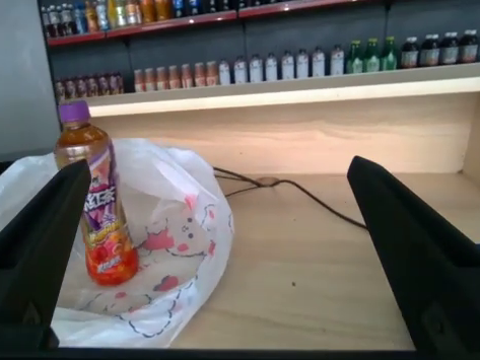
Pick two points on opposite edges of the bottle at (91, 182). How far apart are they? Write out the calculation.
Physical span ≈ 21.8 cm
Endpoints: (72, 103), (117, 284)
Span in the image = √((117 - 72)² + (284 - 103)²) = 187 px
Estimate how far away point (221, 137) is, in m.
0.649
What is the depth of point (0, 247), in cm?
8.1
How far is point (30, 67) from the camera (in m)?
0.582
